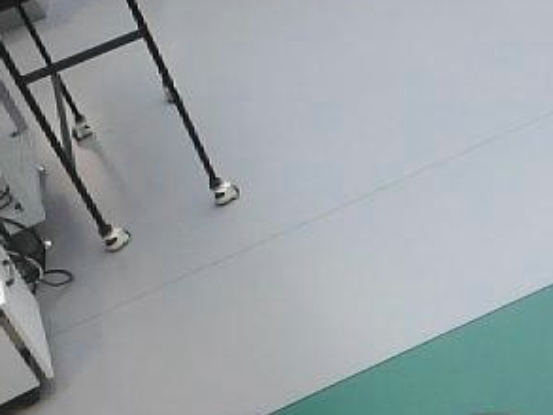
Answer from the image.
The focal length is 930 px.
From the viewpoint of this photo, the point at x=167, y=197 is 2.931 m away.
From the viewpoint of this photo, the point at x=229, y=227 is 2.648 m away.
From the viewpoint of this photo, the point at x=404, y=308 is 2.087 m away.
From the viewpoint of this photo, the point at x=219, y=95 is 3.412 m away.
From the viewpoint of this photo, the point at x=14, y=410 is 2.295 m away.
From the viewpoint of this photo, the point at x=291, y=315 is 2.215 m away.
